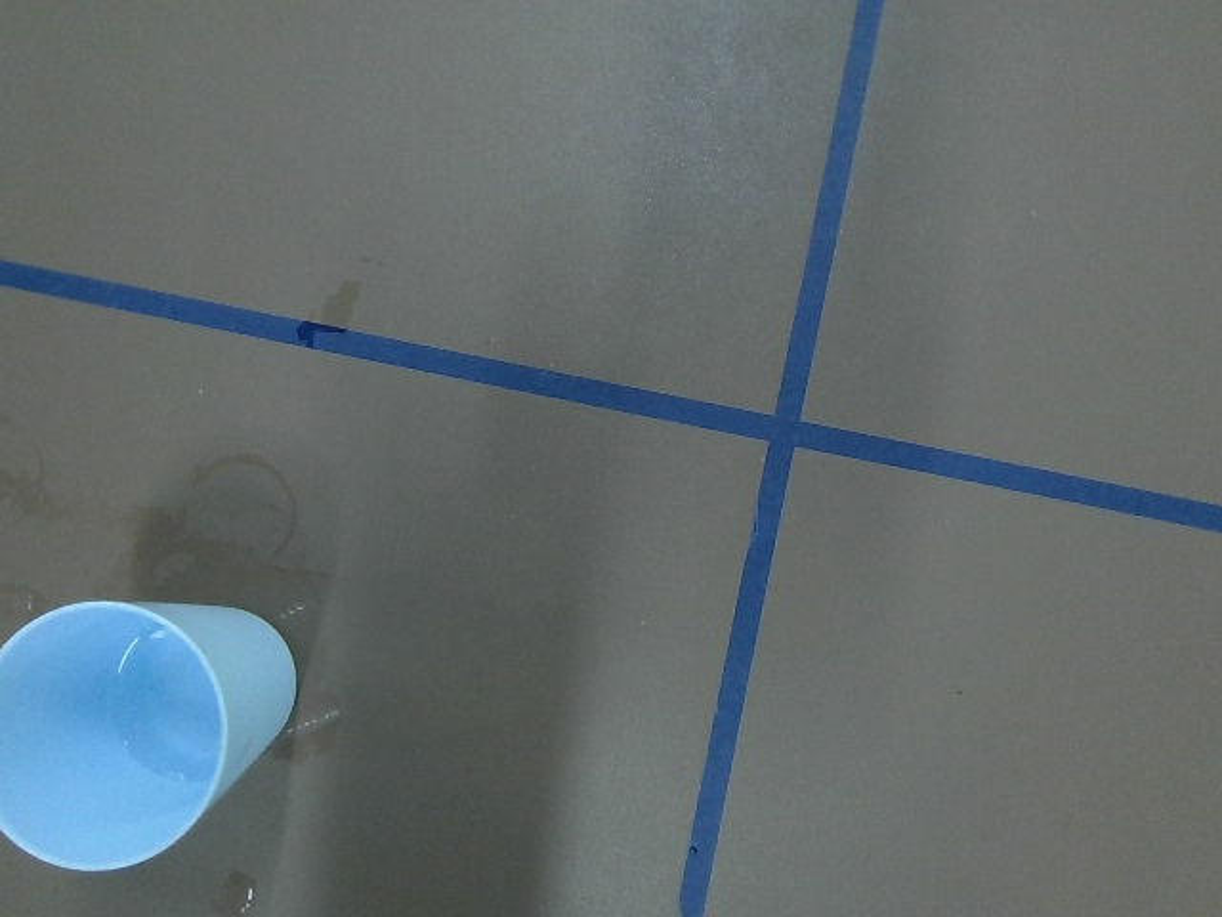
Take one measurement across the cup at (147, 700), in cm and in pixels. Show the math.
True size ≈ 7.3 cm
Edge pixels: (147, 602), (147, 858)
Size in pixels = 858 − 602 = 256 px
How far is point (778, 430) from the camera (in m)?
0.332
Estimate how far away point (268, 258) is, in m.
0.340
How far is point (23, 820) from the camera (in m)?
0.254
